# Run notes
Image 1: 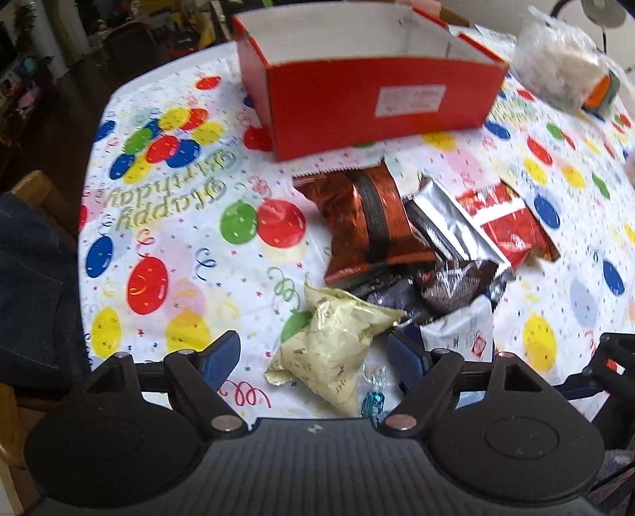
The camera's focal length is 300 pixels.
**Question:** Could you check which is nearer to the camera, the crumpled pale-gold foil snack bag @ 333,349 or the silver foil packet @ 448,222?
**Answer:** the crumpled pale-gold foil snack bag

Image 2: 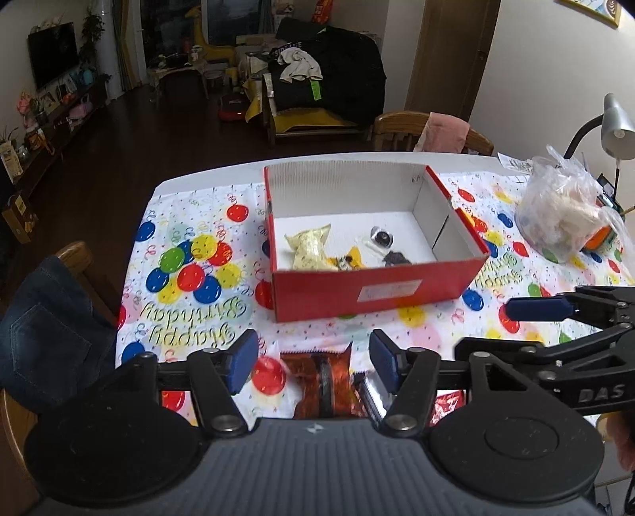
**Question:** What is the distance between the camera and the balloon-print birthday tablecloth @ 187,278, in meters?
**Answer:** 0.42 m

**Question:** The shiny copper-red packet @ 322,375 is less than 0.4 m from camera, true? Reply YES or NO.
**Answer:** YES

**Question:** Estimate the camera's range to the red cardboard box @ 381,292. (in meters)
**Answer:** 0.36 m

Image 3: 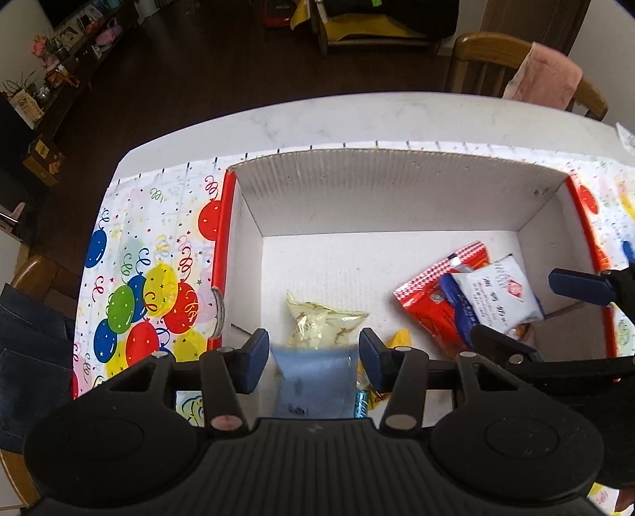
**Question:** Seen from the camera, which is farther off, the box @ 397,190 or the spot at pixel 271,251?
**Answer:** the spot at pixel 271,251

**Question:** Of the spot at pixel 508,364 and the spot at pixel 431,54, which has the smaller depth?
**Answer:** the spot at pixel 508,364

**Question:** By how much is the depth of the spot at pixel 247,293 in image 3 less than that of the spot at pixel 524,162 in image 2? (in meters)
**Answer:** 0.56 m

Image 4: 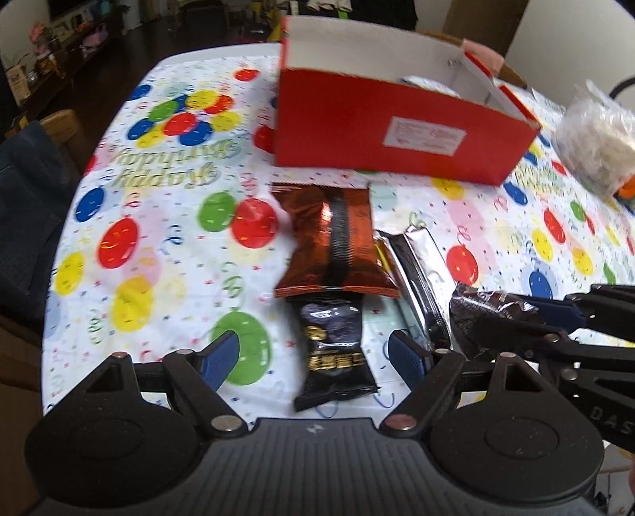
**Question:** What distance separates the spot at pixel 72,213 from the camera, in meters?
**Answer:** 0.23 m

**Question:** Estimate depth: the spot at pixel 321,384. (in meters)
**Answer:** 0.17 m

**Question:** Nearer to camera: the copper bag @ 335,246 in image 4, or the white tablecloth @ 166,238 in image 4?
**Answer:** the copper bag

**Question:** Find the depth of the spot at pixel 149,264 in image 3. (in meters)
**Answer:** 0.29 m

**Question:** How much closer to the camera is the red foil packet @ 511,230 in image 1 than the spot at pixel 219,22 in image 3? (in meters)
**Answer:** 1.74 m

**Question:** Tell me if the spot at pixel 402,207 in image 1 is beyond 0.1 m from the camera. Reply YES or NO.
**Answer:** YES

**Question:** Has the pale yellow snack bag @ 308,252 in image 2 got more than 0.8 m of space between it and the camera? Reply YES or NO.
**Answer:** NO

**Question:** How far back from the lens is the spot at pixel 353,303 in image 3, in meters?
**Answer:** 0.26 m

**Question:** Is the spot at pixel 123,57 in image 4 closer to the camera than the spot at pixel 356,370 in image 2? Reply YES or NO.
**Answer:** NO

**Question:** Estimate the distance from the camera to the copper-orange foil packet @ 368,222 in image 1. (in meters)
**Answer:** 0.19 m

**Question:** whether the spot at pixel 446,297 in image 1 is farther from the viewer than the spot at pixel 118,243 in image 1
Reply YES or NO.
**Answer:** NO

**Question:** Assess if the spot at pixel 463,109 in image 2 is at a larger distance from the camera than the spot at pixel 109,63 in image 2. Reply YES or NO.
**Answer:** NO

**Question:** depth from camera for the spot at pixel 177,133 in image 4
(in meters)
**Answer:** 0.30 m

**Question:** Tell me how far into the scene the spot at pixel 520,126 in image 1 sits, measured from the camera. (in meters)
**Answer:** 0.33 m

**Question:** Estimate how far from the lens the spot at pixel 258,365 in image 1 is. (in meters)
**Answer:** 0.20 m

